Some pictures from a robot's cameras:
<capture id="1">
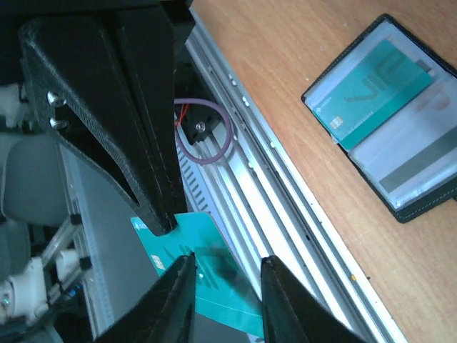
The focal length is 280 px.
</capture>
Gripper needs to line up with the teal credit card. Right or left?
right

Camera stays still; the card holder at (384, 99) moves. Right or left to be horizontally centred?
left

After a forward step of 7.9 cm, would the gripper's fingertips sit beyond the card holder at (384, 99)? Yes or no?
no

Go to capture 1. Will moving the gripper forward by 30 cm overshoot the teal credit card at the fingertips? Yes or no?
yes

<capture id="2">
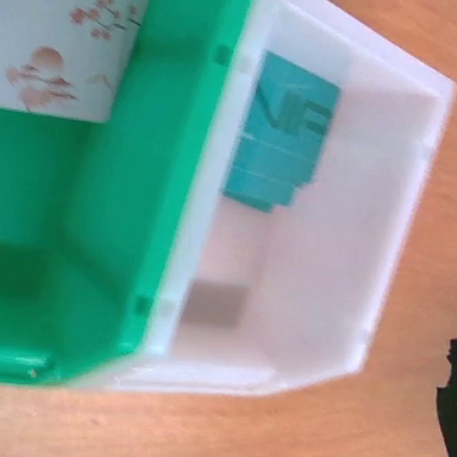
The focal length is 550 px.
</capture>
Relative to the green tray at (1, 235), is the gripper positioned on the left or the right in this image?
right

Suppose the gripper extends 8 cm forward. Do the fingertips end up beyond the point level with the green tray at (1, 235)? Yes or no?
no

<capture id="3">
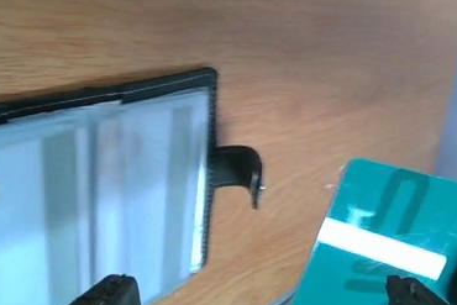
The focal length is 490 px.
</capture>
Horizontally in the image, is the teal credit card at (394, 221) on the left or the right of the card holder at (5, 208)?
right

